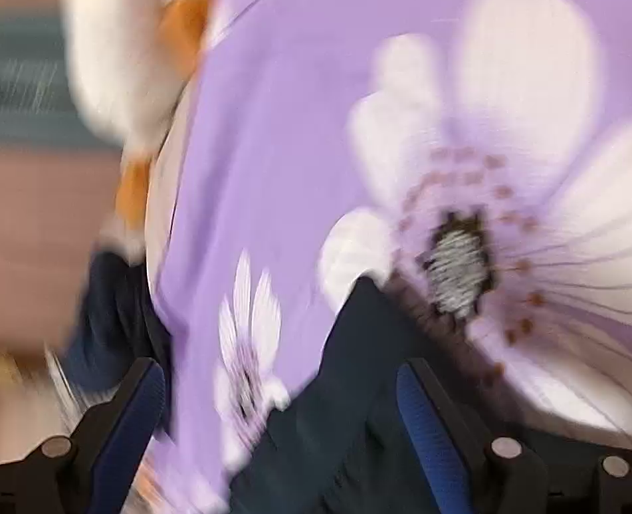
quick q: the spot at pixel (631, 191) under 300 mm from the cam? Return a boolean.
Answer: true
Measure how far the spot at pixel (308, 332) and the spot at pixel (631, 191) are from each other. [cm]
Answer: The distance is about 24.4 cm.
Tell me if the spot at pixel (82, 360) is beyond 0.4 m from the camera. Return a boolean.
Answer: true
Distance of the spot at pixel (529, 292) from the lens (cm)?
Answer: 14.8 cm.
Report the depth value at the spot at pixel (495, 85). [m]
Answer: Depth: 0.163 m.
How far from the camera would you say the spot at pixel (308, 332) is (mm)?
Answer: Close to 308 mm.
